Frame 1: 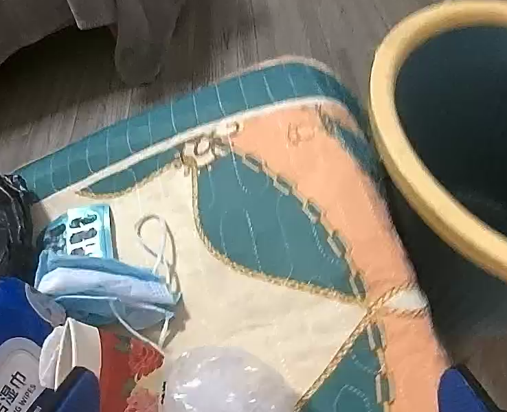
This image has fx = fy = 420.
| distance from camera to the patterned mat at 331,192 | 0.263 m. |
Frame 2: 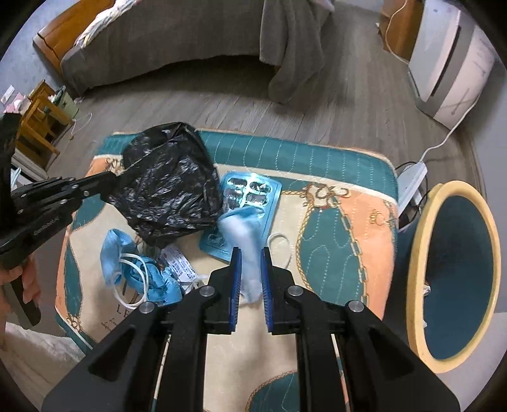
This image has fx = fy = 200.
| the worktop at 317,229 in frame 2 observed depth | 0.190 m. |
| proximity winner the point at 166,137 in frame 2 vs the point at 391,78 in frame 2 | The point at 166,137 in frame 2. |
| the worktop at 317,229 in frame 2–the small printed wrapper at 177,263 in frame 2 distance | 0.152 m. |
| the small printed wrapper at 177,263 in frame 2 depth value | 0.196 m. |
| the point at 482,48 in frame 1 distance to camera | 0.314 m. |
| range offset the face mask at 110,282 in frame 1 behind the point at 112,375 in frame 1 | 0.045 m. |
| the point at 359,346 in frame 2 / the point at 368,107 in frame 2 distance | 0.735 m. |
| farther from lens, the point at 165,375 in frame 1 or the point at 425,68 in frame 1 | The point at 425,68 in frame 1. |
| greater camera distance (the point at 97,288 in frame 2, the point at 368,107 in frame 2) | The point at 368,107 in frame 2. |
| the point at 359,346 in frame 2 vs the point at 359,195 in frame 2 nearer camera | The point at 359,346 in frame 2. |
